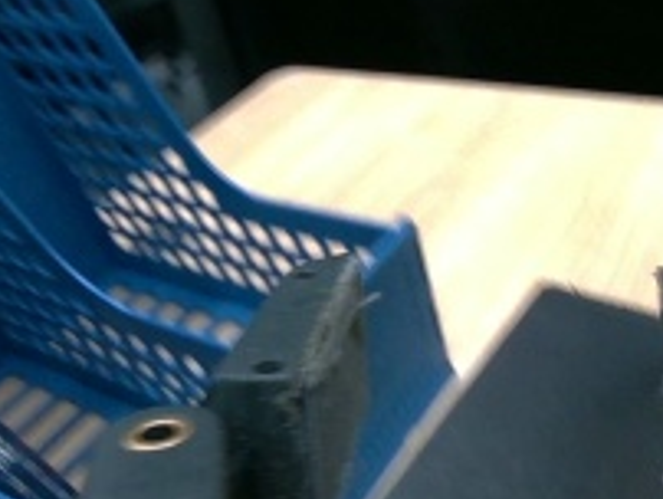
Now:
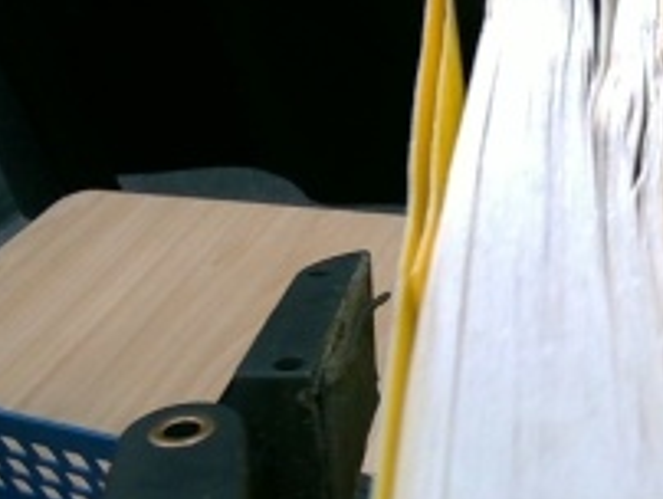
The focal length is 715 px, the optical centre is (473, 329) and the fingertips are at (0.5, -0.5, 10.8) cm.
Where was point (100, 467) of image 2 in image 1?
[355, 252]
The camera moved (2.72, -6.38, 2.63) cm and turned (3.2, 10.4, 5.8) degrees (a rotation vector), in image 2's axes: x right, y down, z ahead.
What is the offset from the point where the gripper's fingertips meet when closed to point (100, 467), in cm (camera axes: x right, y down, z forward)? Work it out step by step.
Match in image 1: (355, 252)
Lens distortion: small
Without the rotation = (355, 252) rotated by (-3.2, -10.4, -5.8) degrees = (211, 309)
Disparity in y = 309 − 467 = -158 px
Pixels from centre = 309 − 329 = -20 px
Depth = (focal length × move down − pixels from centre × move ahead) ÷ disparity = (715 × (-6.38) − (-20) × 2.63) ÷ (-158) = (-4561.7 − (-52.6)) ÷ (-158) = -4509.1 ÷ (-158) = 28.5 cm
Right of the camera ≈ -15.0 cm
Down from the camera ≈ 5.6 cm
Offset = (right, down, depth) − fingertips = (-15.0, 5.6, 28.5) − (0.5, -0.5, 10.8) = (-15.5, 6.1, 17.7) cm
Is that point where the fingertips would close? no
